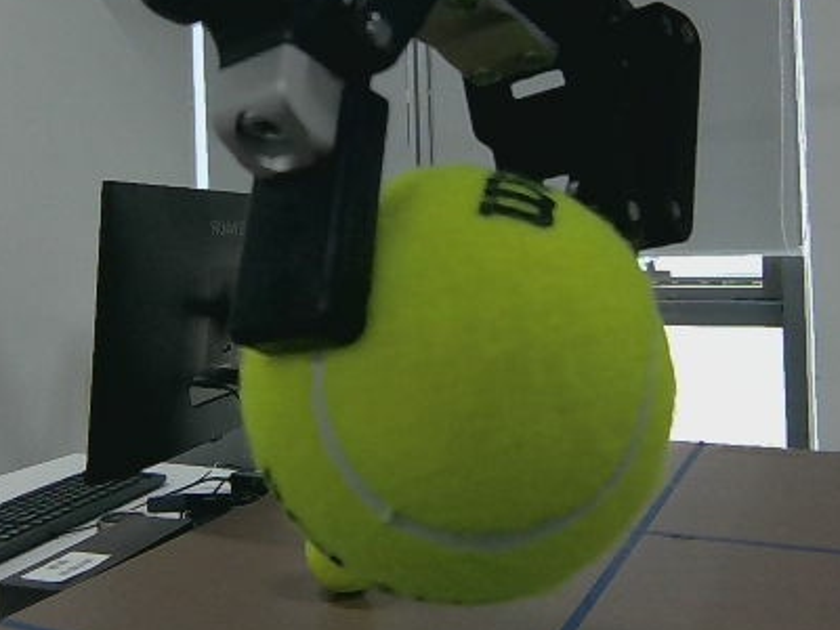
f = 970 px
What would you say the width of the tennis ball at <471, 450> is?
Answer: 2.5 in
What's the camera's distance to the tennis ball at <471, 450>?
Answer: 5.2 in
